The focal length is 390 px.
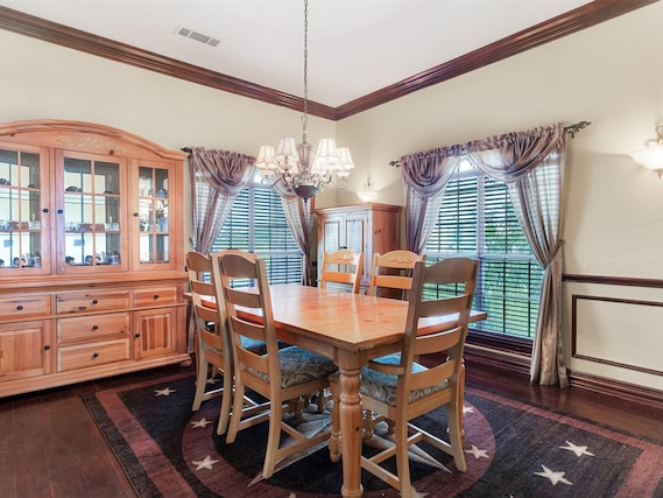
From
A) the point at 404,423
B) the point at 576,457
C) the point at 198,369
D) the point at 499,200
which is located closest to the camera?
the point at 404,423

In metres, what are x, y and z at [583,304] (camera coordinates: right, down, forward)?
(2.02, 0.45, 3.05)

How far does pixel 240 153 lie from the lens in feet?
14.5

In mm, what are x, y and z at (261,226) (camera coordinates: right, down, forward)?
(-836, -266, 4651)

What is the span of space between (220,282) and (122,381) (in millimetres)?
1810

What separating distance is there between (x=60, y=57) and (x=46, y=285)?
198 centimetres

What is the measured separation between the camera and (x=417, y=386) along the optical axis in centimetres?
170

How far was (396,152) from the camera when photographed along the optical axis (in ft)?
14.7

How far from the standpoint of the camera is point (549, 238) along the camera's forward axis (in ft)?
10.3

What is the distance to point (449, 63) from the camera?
150 inches

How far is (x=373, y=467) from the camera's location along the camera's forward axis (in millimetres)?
1778

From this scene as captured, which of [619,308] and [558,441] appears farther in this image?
[619,308]

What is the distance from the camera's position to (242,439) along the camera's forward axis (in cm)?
226

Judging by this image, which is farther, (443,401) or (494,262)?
(494,262)

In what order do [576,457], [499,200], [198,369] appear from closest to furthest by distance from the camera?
[576,457]
[198,369]
[499,200]

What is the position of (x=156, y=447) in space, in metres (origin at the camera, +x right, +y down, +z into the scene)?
(-0.98, 1.11, 2.18)

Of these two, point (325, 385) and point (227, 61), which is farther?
point (227, 61)

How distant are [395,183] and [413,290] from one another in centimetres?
308

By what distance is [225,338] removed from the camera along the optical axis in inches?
86.6

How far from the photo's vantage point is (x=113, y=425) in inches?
95.9

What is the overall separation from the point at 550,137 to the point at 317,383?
8.76ft

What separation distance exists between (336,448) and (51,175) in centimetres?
290

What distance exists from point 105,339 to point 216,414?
1268mm
